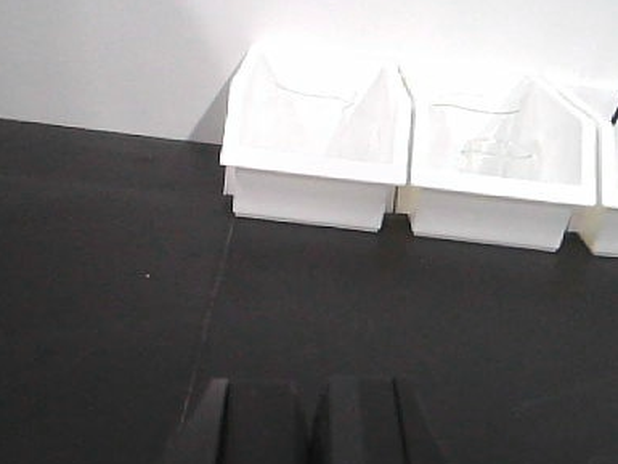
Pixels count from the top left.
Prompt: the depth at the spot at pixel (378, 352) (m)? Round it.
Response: Approximately 0.51 metres.

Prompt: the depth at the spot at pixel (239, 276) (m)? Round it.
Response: Approximately 0.58 metres.

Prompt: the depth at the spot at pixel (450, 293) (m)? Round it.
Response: Approximately 0.60 metres.

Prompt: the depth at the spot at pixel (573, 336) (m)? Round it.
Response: Approximately 0.56 metres.

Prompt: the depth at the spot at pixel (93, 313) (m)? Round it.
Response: Approximately 0.51 metres.

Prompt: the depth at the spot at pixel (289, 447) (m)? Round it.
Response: Approximately 0.10 metres.

